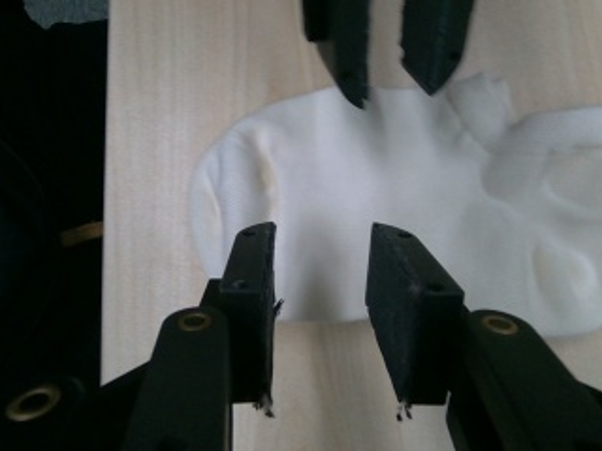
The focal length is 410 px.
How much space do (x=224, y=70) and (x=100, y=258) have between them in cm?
15.9

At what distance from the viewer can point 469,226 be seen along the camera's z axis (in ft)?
0.50

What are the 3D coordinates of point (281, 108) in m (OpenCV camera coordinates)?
(-0.008, -0.046, 0.160)

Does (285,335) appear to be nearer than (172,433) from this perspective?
No

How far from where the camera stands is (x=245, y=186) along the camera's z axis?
154 mm

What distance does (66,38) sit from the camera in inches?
11.43

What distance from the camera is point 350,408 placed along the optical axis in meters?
0.14

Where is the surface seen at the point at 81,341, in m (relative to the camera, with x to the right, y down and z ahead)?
(-0.131, 0.069, 0.236)

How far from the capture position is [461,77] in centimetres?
16.4

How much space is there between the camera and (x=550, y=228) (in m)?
0.15

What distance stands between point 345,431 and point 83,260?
0.646 ft

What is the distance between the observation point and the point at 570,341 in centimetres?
14.5

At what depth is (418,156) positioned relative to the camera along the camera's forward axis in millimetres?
158

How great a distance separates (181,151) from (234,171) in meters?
0.02

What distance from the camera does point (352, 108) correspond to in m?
0.16

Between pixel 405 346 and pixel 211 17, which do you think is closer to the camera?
pixel 405 346

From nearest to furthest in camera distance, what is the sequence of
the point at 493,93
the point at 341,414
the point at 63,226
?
the point at 341,414
the point at 493,93
the point at 63,226

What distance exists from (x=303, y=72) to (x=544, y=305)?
0.12 m

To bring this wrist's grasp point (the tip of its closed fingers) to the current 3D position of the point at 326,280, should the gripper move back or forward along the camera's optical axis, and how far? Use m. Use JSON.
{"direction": "forward", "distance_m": 0.033}

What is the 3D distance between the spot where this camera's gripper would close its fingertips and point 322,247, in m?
0.03

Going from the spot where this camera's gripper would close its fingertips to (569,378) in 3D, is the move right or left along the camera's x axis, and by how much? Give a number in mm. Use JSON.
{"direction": "right", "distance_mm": 33}

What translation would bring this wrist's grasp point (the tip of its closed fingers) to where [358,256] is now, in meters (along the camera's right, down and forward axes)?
(0.017, 0.002, 0.033)

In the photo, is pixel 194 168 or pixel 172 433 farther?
pixel 194 168

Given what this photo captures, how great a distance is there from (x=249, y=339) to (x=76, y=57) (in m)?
0.30

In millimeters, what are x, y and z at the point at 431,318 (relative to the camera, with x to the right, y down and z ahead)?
(22, 16, 71)

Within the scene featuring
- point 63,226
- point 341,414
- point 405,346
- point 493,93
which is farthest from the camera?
point 63,226

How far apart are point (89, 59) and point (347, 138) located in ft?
0.76
